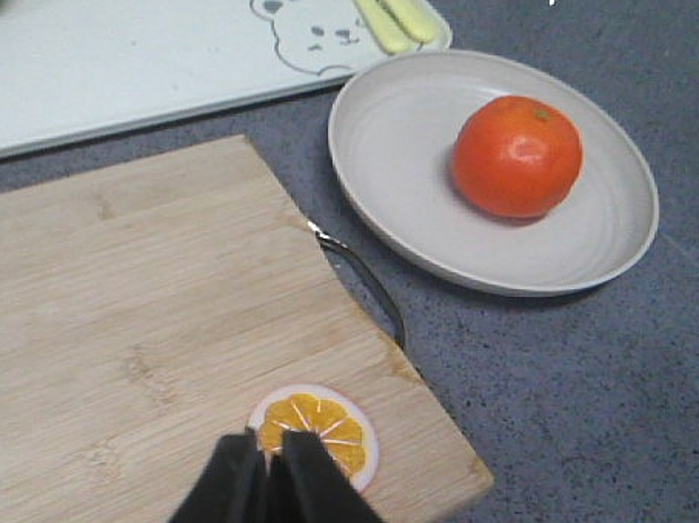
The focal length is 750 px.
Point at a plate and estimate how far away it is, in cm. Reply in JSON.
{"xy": [401, 111], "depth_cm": 49.0}
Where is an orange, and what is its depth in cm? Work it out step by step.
Pixel: (518, 148)
Opposite edges: (461, 129), (572, 185)
Apparent size = √((572 - 461)² + (185 - 129)²) = 124 px
Actual size ≈ 6.9 cm
Distance = focal length × actual size / apparent size = 750 × 6.9 / 124 = 41.7 cm
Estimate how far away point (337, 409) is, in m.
0.335
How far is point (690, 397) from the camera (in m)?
0.392
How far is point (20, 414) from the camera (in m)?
0.315
